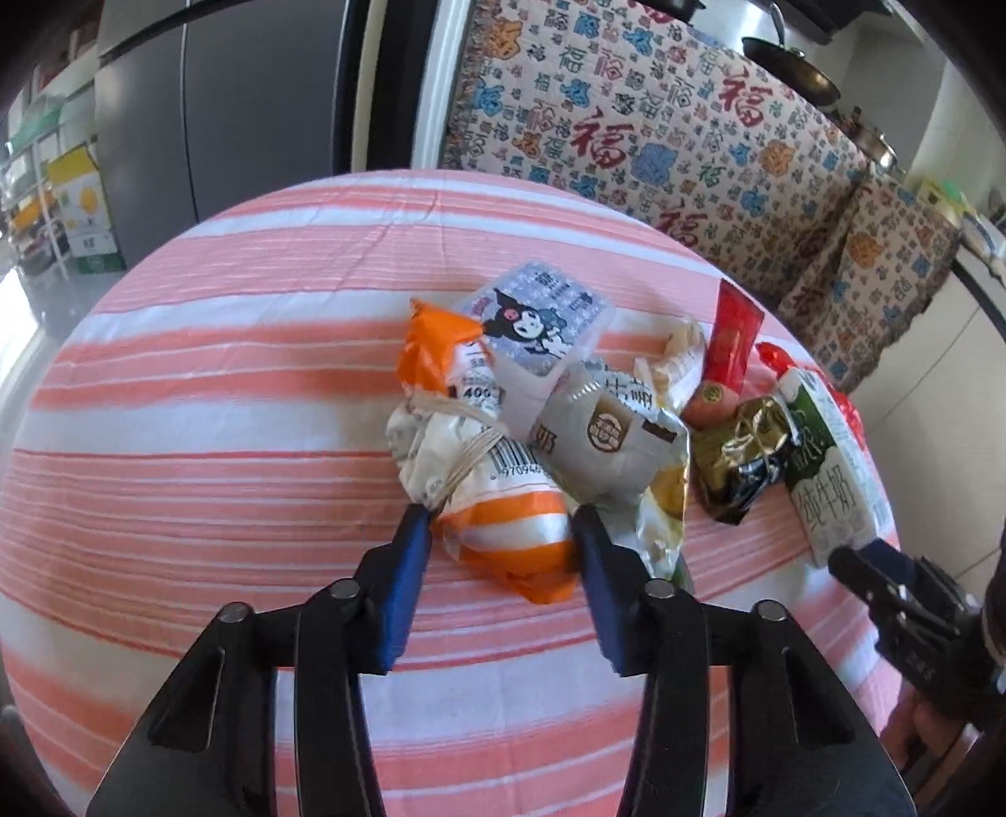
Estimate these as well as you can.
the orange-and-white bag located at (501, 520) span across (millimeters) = 36
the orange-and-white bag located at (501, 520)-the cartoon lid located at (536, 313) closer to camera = orange-and-white bag
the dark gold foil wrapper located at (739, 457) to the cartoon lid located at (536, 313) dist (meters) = 0.118
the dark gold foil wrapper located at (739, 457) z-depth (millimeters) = 159
